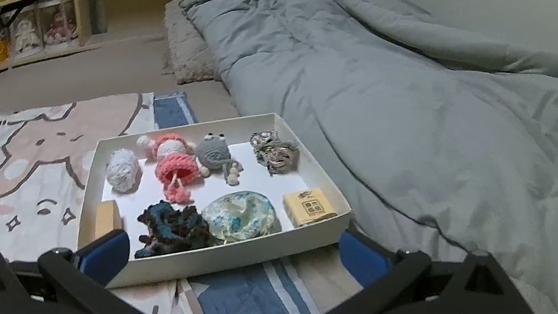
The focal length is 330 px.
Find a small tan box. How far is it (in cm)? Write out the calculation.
Position in the image: (312, 206)
Endpoints: (286, 212), (328, 199)
Size in the image = √((328 - 286)² + (212 - 199)²) = 44 px
Actual size ≈ 5.7 cm
Distance = focal length × actual size / size in the image = 330 × 5.7 / 44 = 42.8 cm
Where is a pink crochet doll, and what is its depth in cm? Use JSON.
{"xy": [176, 169], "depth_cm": 46.5}
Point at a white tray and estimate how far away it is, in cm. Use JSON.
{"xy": [213, 261], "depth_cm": 33.4}
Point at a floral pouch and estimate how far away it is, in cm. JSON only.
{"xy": [241, 213], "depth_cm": 38.9}
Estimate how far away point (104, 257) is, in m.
0.105
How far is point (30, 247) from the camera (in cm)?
37.1
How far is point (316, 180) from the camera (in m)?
0.447
